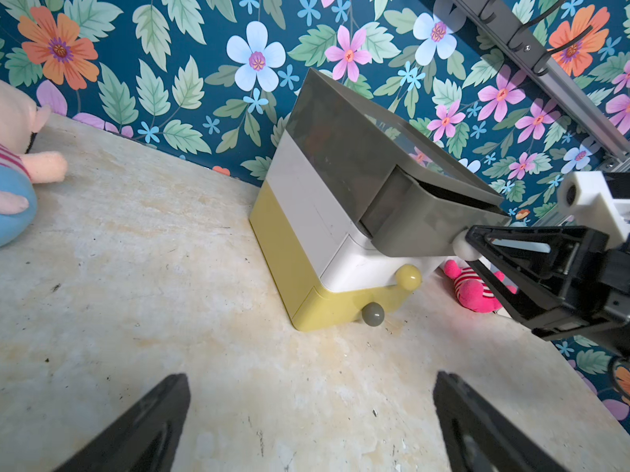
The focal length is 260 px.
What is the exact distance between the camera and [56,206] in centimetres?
27.9

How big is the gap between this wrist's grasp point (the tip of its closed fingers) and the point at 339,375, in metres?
0.225

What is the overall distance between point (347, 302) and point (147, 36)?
0.440m

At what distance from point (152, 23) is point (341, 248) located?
0.399 meters

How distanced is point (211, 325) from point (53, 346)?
115 mm

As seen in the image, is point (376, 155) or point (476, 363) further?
point (476, 363)

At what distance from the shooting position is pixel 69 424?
173 millimetres

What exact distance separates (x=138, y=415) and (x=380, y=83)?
52.9 cm

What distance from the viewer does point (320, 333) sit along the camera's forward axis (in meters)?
0.326

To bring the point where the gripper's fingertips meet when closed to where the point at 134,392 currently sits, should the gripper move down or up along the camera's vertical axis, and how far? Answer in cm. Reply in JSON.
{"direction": "down", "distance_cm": 6.1}

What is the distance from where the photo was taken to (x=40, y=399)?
0.574 ft

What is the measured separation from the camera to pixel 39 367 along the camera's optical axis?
18.5 cm

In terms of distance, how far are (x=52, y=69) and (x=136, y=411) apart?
51.5 cm

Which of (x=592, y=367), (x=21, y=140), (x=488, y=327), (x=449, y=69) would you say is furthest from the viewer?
(x=592, y=367)

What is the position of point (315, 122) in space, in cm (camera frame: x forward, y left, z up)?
(29.0, 0.0, 11.6)

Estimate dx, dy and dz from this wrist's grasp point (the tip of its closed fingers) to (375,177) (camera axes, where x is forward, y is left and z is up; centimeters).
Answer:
(13.1, -5.1, 9.8)

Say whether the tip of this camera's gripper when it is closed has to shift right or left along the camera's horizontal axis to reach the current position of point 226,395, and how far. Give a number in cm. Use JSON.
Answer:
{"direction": "left", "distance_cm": 7.7}

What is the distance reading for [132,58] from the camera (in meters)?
0.386

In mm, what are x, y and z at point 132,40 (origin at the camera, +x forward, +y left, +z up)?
(375, 256, 259)

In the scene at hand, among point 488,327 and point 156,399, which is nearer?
point 156,399

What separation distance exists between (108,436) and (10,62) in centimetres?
54.3

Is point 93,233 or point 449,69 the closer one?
point 93,233

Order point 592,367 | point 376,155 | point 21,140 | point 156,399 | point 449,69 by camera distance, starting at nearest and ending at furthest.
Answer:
point 156,399 < point 376,155 < point 21,140 < point 449,69 < point 592,367

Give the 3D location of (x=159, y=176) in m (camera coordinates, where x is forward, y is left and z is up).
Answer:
(0.390, 0.228, 0.081)

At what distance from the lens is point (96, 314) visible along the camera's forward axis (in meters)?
0.225

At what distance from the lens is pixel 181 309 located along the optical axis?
26.4cm

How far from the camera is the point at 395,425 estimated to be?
0.286m
